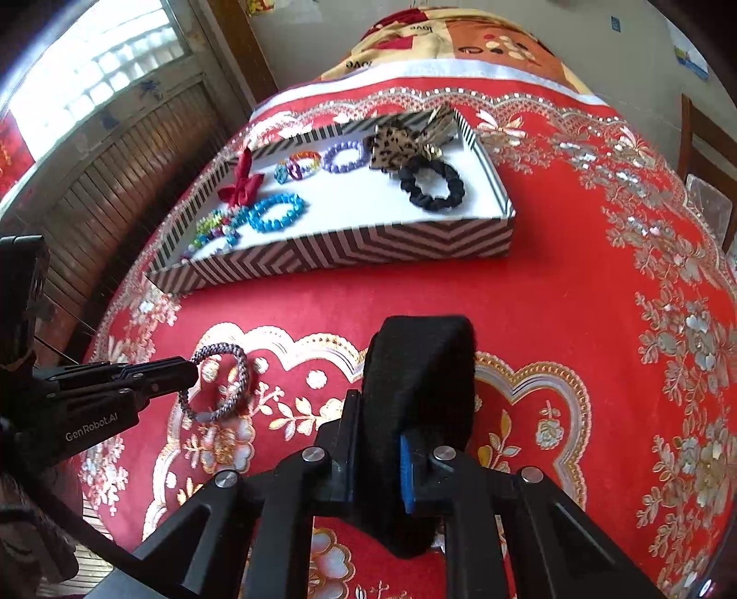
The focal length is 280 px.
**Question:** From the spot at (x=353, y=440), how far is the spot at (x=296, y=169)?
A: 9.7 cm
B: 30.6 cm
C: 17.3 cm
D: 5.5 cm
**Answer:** B

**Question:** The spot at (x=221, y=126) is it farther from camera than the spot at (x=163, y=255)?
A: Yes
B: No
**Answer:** A

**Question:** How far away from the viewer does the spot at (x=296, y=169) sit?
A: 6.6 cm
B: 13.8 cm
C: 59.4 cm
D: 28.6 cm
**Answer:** D

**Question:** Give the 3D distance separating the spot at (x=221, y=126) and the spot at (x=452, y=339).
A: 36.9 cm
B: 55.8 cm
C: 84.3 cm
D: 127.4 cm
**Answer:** C

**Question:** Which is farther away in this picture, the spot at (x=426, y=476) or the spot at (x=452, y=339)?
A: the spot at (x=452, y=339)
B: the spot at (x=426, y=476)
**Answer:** A

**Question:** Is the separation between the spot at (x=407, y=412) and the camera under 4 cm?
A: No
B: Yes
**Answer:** A

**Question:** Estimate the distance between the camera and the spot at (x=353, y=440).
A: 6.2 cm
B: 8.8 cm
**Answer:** B

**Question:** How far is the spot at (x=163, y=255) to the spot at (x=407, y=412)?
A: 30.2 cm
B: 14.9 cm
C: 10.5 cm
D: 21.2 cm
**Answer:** A

